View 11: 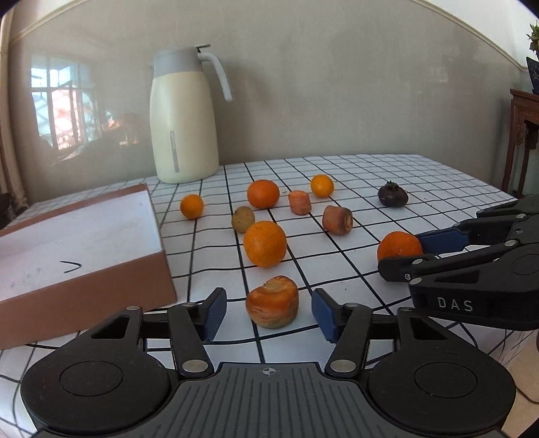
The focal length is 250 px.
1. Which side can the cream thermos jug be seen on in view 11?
Left
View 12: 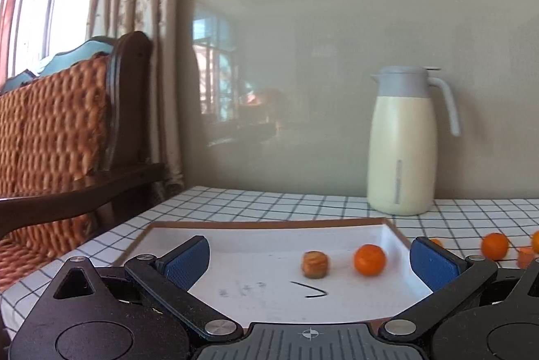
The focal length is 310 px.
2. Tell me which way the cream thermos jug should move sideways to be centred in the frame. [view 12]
Left
